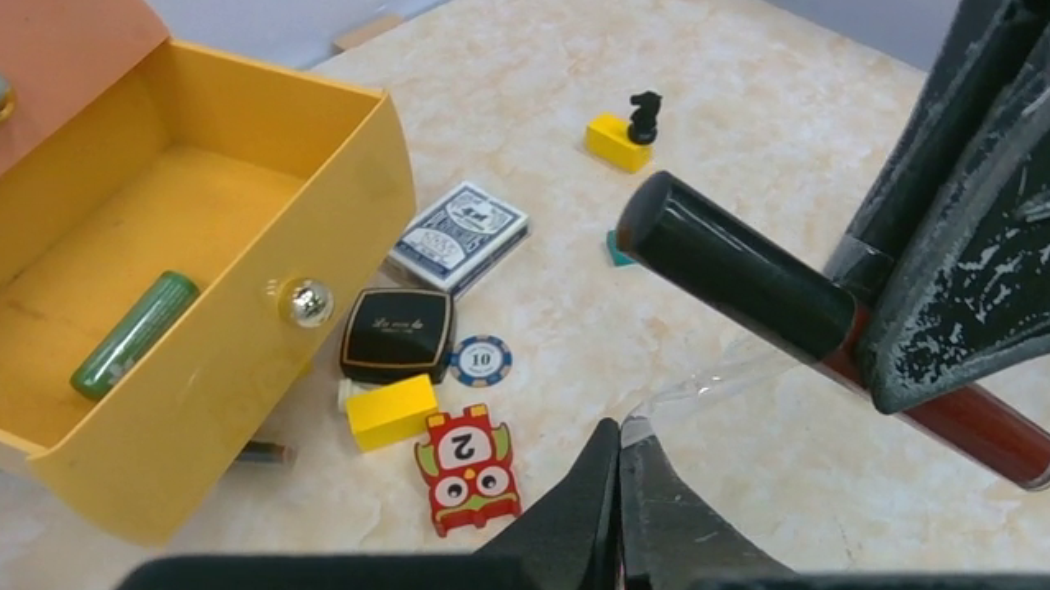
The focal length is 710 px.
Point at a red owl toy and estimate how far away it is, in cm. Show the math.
Pixel: (467, 456)
Edge pixels: (456, 418), (482, 526)
Size in the image = sqrt((482 - 456)^2 + (526 - 418)^2) = 111 px
Real size ≈ 6.5 cm
Distance from the camera = focal length * real size / size in the image = 710 * 6.5 / 111 = 41.6 cm
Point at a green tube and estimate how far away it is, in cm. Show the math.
Pixel: (171, 293)
Edge pixels: (81, 392), (187, 278)
Size in the image = sqrt((187 - 81)^2 + (392 - 278)^2) = 156 px
Real size ≈ 6.9 cm
Distance from the camera = focal length * real size / size in the image = 710 * 6.9 / 156 = 31.4 cm
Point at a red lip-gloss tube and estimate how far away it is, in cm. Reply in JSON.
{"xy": [694, 244], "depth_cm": 10.1}
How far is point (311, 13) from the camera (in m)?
0.662
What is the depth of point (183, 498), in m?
0.287
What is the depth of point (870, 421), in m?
0.452
